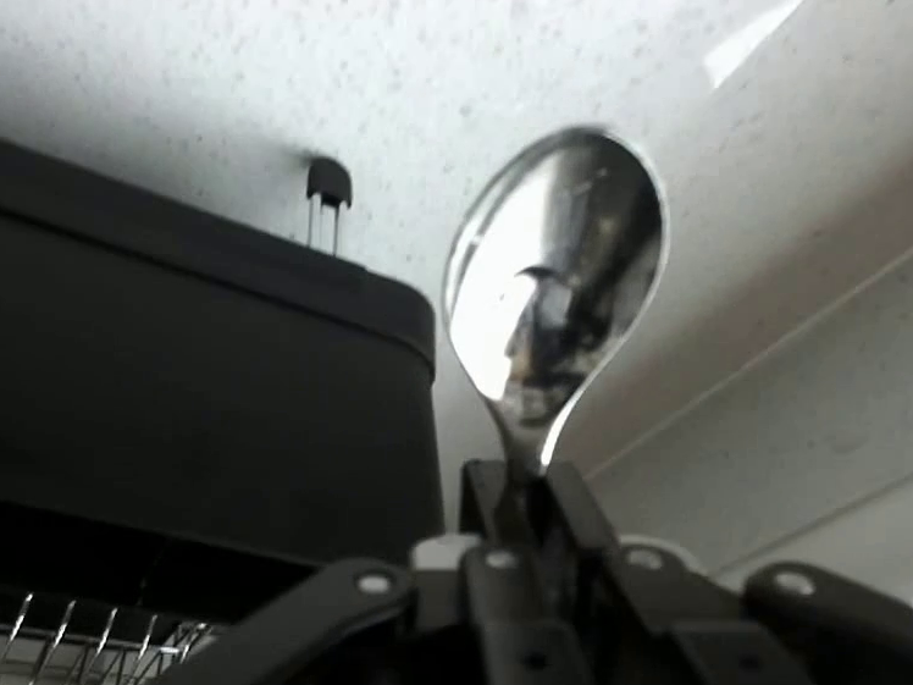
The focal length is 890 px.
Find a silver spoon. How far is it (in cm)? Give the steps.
Location: (558, 257)
Endpoints: (474, 386), (629, 148)
Size in pixels = sqrt((629 - 474)^2 + (386 - 148)^2) = 284 px
Physical size: about 5.1 cm
Depth = focal length * physical size / size in pixels = 890 * 5.1 / 284 = 16.0 cm
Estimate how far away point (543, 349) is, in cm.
17.3
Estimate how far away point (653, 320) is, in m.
0.478
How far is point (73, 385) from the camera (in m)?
0.260
